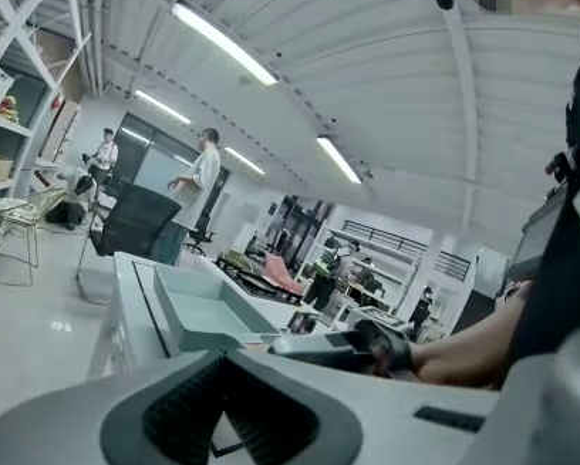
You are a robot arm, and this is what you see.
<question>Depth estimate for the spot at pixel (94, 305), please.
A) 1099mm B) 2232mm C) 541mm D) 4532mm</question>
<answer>A)</answer>
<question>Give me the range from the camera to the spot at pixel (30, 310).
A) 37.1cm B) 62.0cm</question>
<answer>B)</answer>
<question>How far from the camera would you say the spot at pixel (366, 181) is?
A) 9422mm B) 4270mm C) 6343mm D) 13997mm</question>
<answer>B)</answer>
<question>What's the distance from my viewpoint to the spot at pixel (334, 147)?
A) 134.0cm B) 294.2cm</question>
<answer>B)</answer>
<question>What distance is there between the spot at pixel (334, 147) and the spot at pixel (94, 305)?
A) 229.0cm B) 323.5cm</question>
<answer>B)</answer>
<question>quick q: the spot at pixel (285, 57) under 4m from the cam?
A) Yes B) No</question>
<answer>A)</answer>
